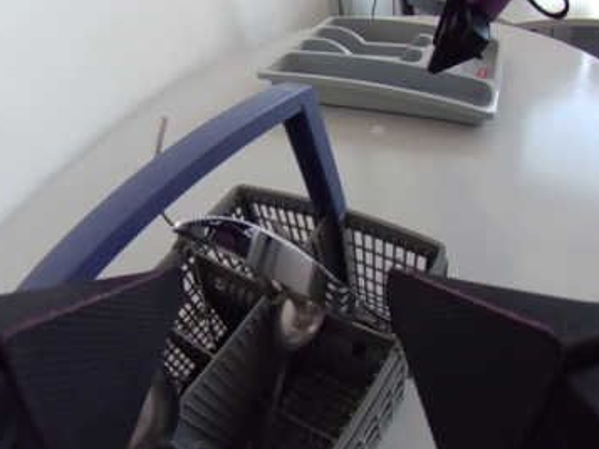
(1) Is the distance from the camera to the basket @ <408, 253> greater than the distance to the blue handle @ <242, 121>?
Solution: yes
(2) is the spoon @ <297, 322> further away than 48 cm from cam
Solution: no
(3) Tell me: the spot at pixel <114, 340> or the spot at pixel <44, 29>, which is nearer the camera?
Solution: spot at pixel <114, 340>
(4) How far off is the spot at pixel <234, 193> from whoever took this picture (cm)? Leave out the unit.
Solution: 26.0
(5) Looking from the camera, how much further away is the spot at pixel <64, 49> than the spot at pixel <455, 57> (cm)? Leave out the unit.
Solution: 18.3
